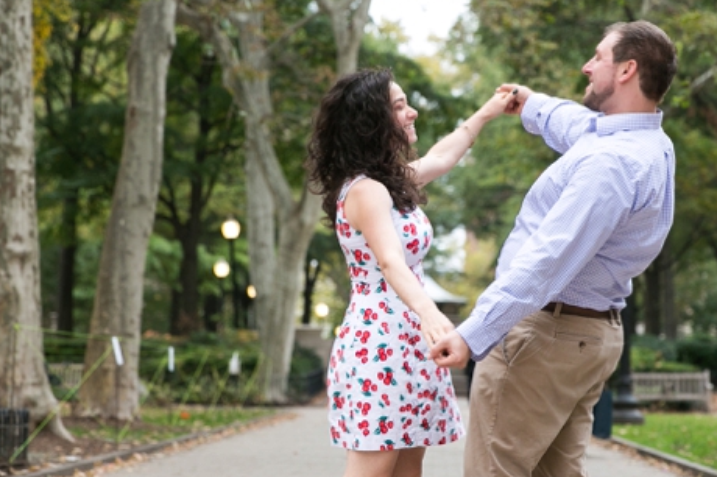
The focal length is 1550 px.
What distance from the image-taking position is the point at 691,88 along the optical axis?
74.2 ft

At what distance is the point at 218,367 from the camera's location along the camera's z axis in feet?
109

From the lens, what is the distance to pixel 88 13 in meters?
36.6

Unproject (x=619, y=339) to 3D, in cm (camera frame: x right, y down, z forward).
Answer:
(84, 32, 497)

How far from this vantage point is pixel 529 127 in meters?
5.44

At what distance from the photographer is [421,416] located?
16.3 ft

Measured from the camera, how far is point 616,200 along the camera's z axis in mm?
4679

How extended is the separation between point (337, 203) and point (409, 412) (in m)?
0.72

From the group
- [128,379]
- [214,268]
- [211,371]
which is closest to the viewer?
[128,379]

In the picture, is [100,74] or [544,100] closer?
[544,100]

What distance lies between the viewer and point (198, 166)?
3838 centimetres

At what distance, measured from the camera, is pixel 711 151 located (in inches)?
1443

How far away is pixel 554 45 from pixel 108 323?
10.2 m

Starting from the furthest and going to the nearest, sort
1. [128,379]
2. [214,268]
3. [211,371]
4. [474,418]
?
[214,268], [211,371], [128,379], [474,418]

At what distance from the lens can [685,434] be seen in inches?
826

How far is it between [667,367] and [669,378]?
320 centimetres

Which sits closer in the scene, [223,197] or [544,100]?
[544,100]

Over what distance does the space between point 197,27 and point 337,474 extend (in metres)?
15.2

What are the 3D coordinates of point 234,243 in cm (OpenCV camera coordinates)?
(-362, 16, 4535)

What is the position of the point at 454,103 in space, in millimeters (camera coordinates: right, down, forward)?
(2264, -3183, 36564)

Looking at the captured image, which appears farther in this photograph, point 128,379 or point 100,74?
point 100,74

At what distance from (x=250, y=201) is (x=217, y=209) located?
51.6 ft

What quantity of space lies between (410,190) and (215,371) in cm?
2764
